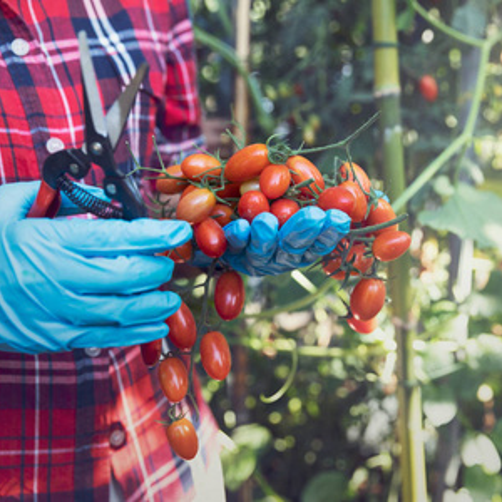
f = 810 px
1. When you look at this photo, can you tell me which of the two, the pruning shears or the red cherry tomato seen at (183, 328), is positioned farther away from the camera that took it?
It's the red cherry tomato.
2. Is it the cluster of cherry tomato seen at (248, 201) or the surface at (64, 136) that's closer to the camera?
The cluster of cherry tomato seen at (248, 201) is closer to the camera.
3. How distant is the pruning shears seen at (94, 154) from the surface at (64, 136)? In centimetres, please.
Roughly 17.1 cm in a straight line.
4. How far is the surface at (154, 7) from where the picture was taken? In centimetres, please.
Maybe 74.8 cm.
5. Which of the two, the blue rubber glove seen at (283, 241) or the surface at (0, 72), is further from the camera?
That's the surface at (0, 72).
6. Let me know whether the surface at (64, 312) is farther from the camera than 40 cm.
Yes.
7. What distance separates the cluster of cherry tomato seen at (248, 201) from the red cherry tomato seen at (183, 328)? In centimetres, please.
Around 11.7 cm, point to point.
